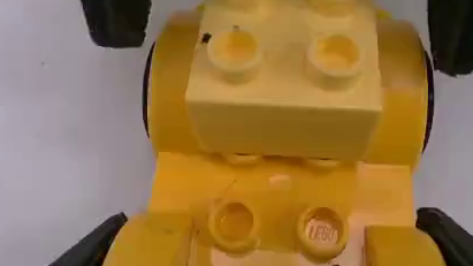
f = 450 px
Operator: Horizontal and vertical move so the jaws point at the pale brick at x=285, y=121 in cm? Round it. Say it as you would aloud.
Robot: Zero centimetres right; three centimetres up.
Operator: in gripper-cam coordinates, is the yellow car at x=285, y=190 an up move or a down move?
Robot: Up.
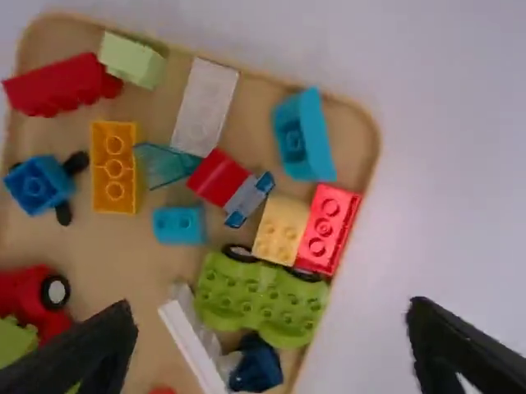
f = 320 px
Operator: in gripper-cam coordinates, is the white block at x=204, y=107 an up move or a down move?
Robot: Up.
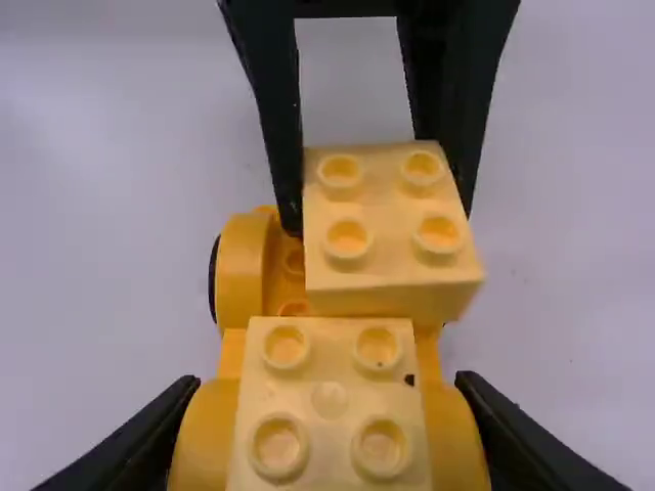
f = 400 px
Operator: in gripper-cam coordinates, is the four-stud yellow block an up move or a down move?
Robot: Up.
